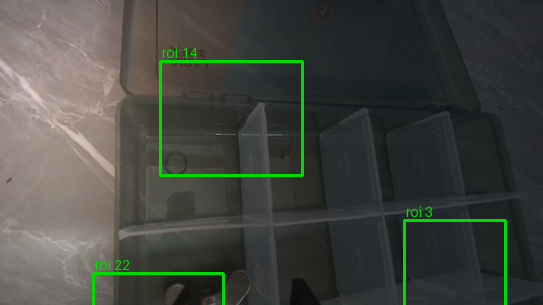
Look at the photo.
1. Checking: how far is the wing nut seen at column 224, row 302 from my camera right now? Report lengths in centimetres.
14.2
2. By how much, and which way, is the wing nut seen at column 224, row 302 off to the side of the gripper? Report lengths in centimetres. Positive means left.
+1.2
